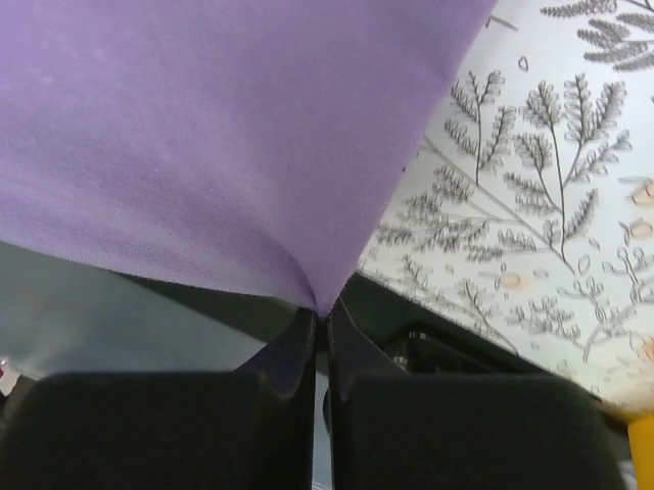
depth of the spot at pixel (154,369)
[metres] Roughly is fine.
Approx. 0.39 m
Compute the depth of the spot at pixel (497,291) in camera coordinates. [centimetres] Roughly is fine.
Approx. 20 cm
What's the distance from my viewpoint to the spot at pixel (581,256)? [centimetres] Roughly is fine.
Approx. 17 cm
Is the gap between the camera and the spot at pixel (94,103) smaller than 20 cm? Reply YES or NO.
YES
